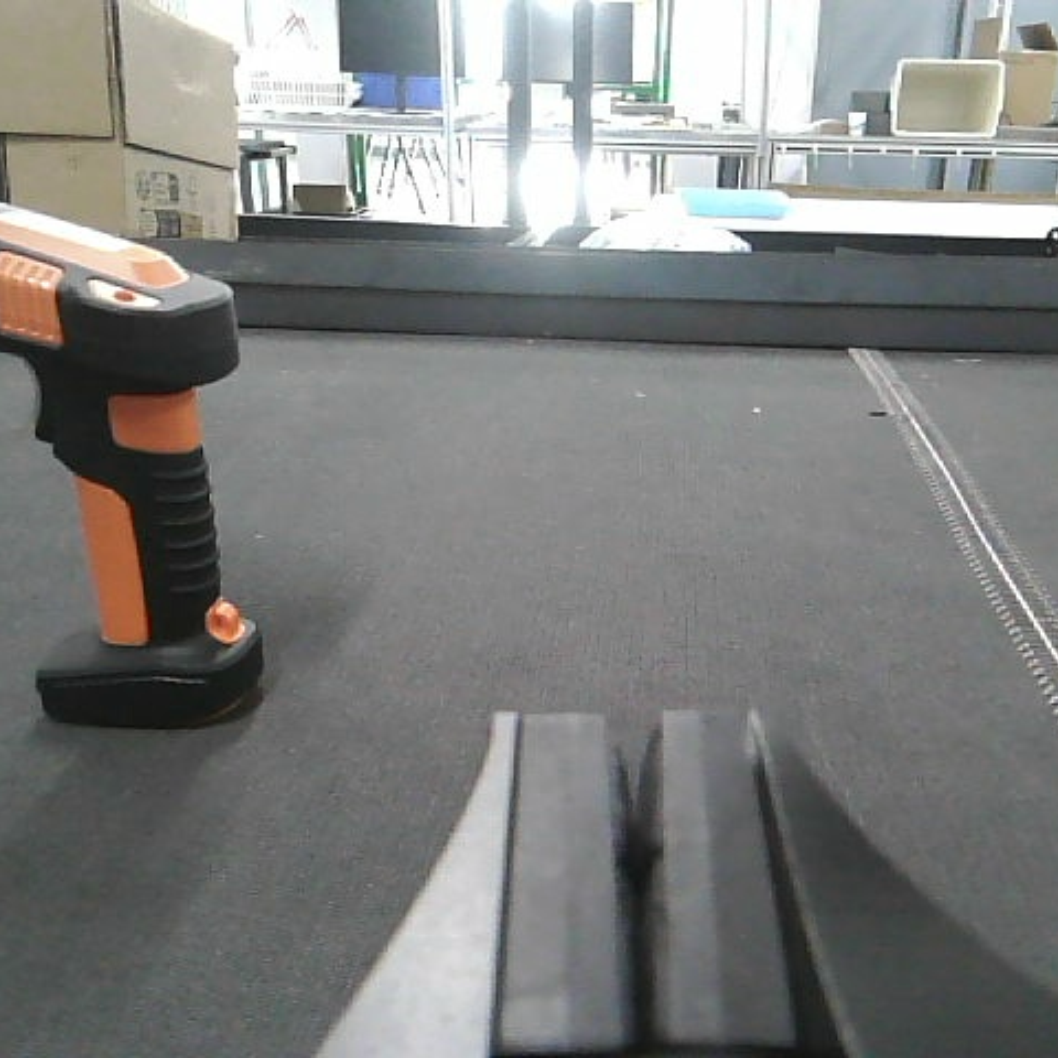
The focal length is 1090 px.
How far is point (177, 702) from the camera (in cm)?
40.3
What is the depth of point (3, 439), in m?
0.71
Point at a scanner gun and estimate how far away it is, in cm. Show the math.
Location: (139, 486)
Edge pixels: (73, 223), (111, 726)
Apparent span = √((111 − 73)² + (726 − 223)²) = 504 px
Physical span ≈ 18.0 cm
Distance from the camera = focal length × physical span / apparent span = 1090 × 18.0 / 504 = 38.9 cm
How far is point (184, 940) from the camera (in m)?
0.31
